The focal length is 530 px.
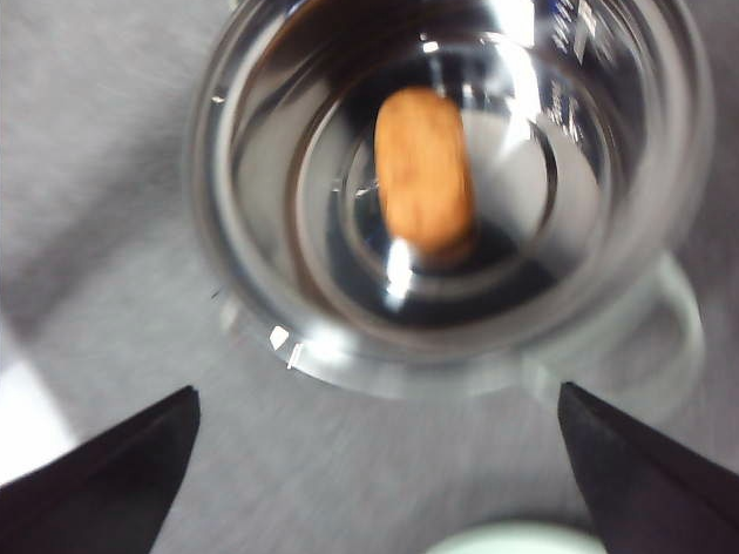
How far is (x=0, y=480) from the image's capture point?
41.7cm

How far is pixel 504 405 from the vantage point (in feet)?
1.072

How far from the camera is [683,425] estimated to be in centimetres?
30.1

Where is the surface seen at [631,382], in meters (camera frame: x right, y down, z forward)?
(0.155, 0.062, 0.312)

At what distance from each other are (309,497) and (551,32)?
12.13 inches

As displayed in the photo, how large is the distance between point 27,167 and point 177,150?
15.2cm

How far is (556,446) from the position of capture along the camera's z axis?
0.314 m

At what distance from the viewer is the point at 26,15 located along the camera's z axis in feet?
1.727

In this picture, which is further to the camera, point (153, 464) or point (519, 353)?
point (519, 353)

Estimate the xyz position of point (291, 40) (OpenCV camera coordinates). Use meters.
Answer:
(-0.042, -0.129, 0.291)

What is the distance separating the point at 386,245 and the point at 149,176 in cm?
22.6

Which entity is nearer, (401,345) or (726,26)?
(401,345)

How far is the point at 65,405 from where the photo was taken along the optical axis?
1.358 feet

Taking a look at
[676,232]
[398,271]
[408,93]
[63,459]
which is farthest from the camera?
[398,271]

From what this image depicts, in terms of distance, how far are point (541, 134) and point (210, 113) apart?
7.29 inches

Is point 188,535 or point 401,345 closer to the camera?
point 401,345

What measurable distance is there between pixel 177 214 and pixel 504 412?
0.288 metres

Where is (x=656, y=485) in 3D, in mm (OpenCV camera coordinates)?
(47, 34, 87)

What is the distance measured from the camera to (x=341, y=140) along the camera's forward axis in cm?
33.5

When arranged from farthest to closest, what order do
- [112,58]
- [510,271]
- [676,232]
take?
[112,58]
[510,271]
[676,232]

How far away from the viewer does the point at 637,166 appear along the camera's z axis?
22.8cm

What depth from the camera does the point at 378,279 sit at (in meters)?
0.337

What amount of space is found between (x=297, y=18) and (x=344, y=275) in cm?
15.0
